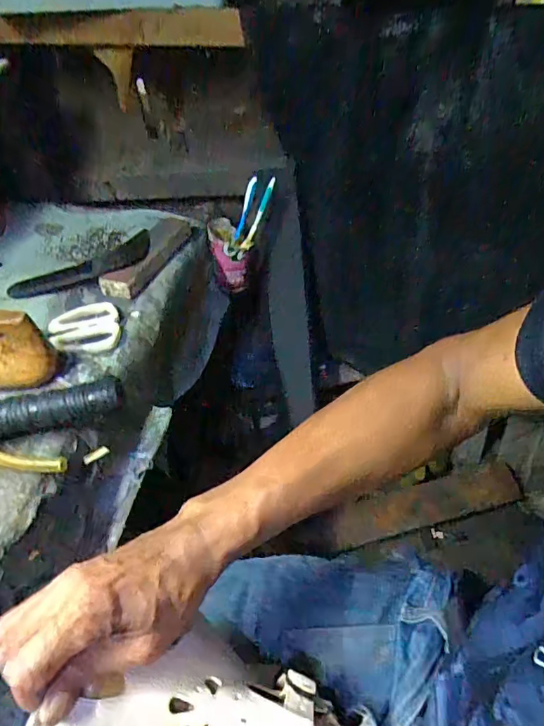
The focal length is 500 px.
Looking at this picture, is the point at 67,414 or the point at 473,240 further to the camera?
the point at 473,240

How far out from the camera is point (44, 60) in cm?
70.6

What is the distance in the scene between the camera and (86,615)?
278 mm

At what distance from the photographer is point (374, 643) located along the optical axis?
0.431 meters

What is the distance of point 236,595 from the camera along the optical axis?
0.471 meters

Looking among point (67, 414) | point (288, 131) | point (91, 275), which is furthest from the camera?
point (288, 131)

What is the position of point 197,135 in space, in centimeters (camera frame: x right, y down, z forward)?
(-12.9, -39.7, 87.9)

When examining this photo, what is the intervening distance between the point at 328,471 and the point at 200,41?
21.42 inches

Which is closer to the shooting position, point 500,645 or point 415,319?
point 500,645

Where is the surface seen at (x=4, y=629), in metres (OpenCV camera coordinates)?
(-0.163, 0.162, 0.307)

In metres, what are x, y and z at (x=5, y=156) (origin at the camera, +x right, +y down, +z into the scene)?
(-0.450, -0.348, 0.850)

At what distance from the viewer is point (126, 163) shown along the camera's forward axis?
882 millimetres

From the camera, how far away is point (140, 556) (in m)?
0.321

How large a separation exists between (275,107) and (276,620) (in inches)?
26.83

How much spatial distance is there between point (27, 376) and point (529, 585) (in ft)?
1.544

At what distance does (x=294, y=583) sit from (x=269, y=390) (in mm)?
685

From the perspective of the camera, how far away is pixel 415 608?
44.0cm

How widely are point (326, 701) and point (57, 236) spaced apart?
2.283 feet

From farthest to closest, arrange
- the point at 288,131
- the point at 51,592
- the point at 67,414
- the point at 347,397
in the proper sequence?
the point at 288,131 → the point at 67,414 → the point at 347,397 → the point at 51,592

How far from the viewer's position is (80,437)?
500 mm

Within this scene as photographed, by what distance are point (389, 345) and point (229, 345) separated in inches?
12.88

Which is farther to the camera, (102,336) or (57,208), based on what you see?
(57,208)

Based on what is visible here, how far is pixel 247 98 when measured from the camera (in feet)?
2.436
